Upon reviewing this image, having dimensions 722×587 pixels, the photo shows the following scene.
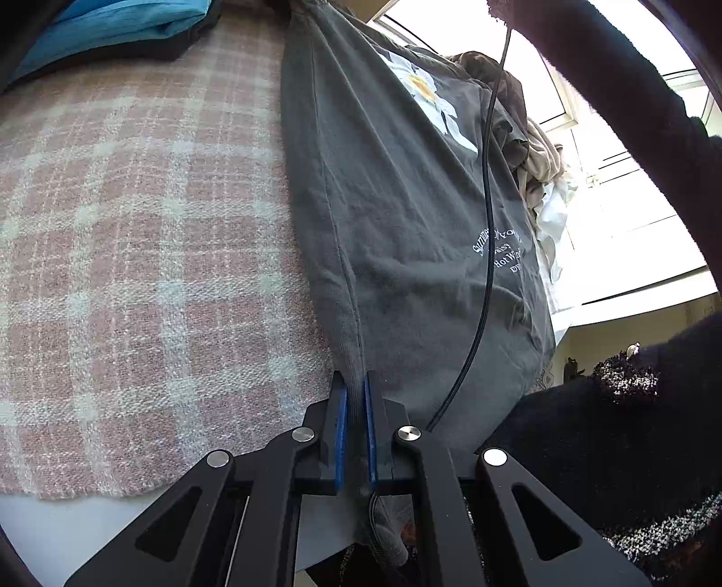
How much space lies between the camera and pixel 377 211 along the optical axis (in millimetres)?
160

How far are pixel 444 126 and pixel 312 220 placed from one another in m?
0.266

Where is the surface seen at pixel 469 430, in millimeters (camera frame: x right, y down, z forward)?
(85, 96, 186)

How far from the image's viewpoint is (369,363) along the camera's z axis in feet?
0.437

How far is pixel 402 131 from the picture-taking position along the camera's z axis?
20.4 cm

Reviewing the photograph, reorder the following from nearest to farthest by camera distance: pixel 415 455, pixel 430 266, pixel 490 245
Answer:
pixel 415 455 < pixel 430 266 < pixel 490 245

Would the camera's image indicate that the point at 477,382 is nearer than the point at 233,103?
No

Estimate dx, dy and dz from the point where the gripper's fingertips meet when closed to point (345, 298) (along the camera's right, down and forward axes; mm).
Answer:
(-6, -38, -7)

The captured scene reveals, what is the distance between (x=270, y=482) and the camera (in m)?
0.055

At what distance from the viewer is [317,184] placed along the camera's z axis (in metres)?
0.131

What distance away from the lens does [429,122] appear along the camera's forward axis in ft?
0.735

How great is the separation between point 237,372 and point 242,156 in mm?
104

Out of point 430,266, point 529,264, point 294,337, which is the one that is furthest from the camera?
point 529,264

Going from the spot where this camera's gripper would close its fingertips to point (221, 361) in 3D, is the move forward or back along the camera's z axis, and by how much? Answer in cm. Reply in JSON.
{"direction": "back", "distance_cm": 3.8}

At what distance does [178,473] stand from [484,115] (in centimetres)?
61.0

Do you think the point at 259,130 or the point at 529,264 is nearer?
the point at 259,130

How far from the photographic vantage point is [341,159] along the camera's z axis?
15.0cm

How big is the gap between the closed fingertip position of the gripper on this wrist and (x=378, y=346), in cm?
2.0

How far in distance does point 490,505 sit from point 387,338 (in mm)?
103

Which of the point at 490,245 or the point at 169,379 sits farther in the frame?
the point at 490,245

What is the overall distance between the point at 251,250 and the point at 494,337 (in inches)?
8.71

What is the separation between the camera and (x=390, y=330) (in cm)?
14.9

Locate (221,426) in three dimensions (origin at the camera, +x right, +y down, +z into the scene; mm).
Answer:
(-51, 46, 88)

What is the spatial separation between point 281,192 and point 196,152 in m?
0.050

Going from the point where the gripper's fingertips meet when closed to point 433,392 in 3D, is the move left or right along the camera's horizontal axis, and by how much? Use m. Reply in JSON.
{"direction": "right", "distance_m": 0.046}

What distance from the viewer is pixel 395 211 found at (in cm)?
16.9

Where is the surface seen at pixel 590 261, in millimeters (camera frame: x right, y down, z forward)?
(1403, -263, 1242)
